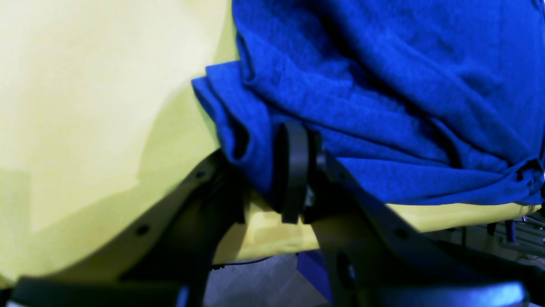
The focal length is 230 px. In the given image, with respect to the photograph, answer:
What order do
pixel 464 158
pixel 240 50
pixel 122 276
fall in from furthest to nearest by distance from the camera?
pixel 464 158, pixel 240 50, pixel 122 276

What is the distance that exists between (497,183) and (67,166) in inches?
13.61

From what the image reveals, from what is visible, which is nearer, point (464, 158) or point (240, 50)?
point (240, 50)

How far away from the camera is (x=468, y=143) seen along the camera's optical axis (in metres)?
0.21

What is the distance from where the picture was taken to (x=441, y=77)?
0.560 feet

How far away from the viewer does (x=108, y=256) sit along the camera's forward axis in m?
0.05

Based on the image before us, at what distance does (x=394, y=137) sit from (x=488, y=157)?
0.14m

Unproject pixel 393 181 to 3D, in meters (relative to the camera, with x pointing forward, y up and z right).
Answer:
(0.161, -0.018, 0.081)

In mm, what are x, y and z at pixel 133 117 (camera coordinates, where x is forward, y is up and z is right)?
(102, 17, -64)

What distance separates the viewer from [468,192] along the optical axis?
8.74 inches

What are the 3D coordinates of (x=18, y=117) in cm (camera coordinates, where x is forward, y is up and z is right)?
(8.5, 1.5, -9.8)

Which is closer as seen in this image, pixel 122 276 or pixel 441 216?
pixel 122 276

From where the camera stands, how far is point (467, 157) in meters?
0.21

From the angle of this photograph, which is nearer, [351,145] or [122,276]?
[122,276]

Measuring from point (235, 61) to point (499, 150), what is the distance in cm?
27.2

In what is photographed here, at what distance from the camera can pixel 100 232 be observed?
10.3cm

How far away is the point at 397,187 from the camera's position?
0.16 meters

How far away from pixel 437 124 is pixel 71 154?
23.4 cm

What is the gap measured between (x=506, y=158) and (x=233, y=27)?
29.7 cm

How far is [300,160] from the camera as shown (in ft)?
0.29

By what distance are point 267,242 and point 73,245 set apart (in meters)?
0.09

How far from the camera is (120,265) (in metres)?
0.05

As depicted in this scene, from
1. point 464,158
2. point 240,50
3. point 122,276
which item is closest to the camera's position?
point 122,276
